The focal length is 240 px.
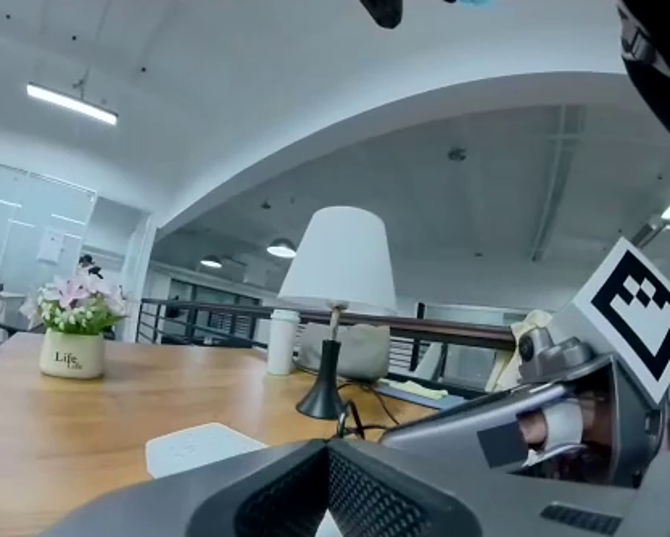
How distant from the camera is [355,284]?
350 mm

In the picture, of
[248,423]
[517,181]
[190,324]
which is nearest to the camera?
[248,423]

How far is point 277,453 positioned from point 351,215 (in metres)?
0.368

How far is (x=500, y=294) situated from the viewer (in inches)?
186.59

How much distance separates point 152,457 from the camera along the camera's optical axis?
13.0 centimetres

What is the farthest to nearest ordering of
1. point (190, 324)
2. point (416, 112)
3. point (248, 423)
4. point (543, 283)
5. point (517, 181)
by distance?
point (543, 283), point (517, 181), point (190, 324), point (416, 112), point (248, 423)

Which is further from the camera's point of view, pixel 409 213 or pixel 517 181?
pixel 409 213

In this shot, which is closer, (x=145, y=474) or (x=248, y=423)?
(x=145, y=474)

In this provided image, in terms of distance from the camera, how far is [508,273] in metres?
4.615

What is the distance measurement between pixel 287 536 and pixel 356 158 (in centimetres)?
334.8

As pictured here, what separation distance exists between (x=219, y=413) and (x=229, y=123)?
3404 millimetres

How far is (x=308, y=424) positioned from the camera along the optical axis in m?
0.319

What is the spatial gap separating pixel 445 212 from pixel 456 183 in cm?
72.3

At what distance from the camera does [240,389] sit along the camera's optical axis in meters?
0.436

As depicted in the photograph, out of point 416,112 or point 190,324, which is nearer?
point 416,112

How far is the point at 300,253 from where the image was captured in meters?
0.405

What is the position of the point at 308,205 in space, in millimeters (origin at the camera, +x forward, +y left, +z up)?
(4241, 454, 1096)

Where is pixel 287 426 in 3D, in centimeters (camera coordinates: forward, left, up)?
(29.9, 7.0, -22.6)

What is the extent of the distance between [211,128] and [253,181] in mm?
1684

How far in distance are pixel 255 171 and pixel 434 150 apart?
6.395ft

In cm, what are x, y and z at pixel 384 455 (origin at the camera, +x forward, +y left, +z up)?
(7.6, -2.0, -7.2)

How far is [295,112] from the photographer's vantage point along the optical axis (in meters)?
1.869

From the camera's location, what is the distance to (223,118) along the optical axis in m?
2.845
